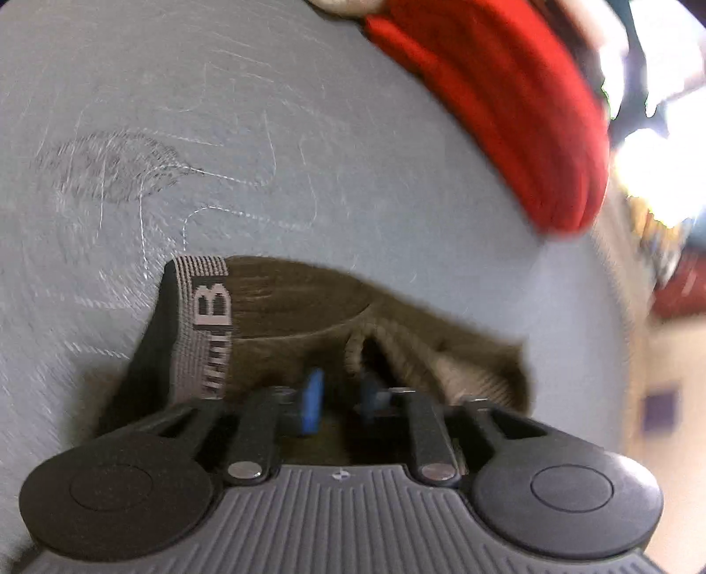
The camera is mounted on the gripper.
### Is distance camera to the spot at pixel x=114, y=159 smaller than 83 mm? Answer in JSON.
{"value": false}

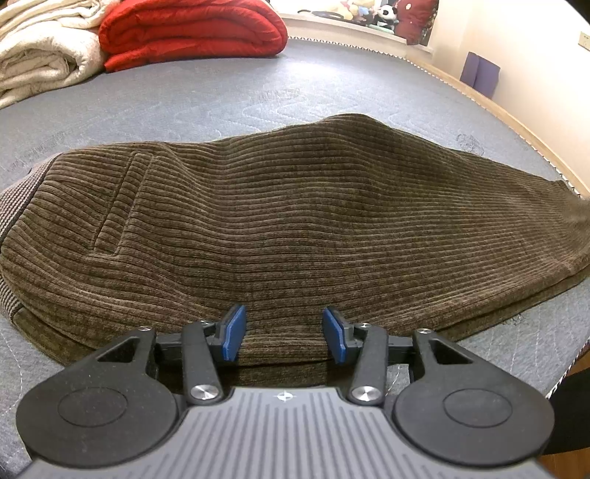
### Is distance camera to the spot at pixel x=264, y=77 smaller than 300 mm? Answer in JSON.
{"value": false}

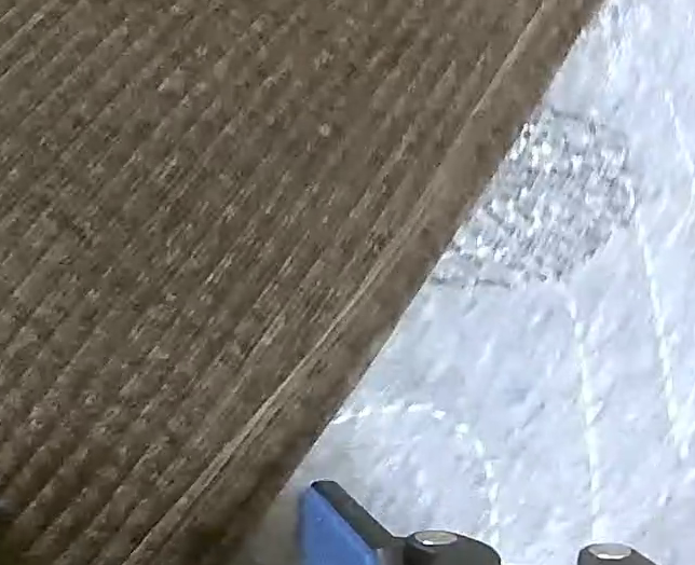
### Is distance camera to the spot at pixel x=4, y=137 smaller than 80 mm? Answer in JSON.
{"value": false}

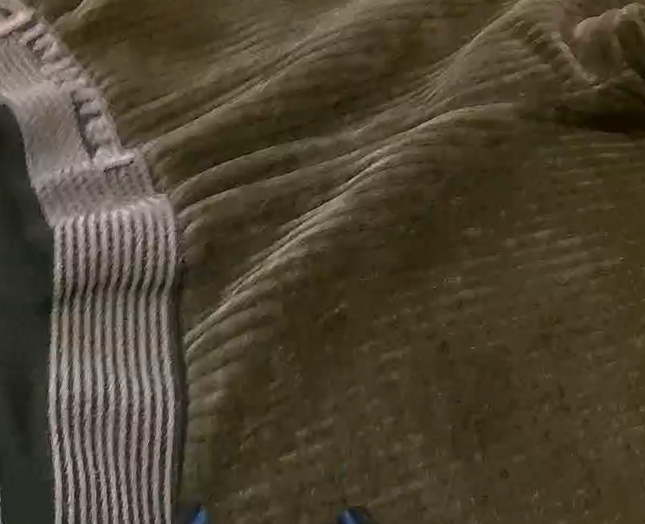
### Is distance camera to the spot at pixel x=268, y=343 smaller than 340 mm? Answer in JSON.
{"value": true}

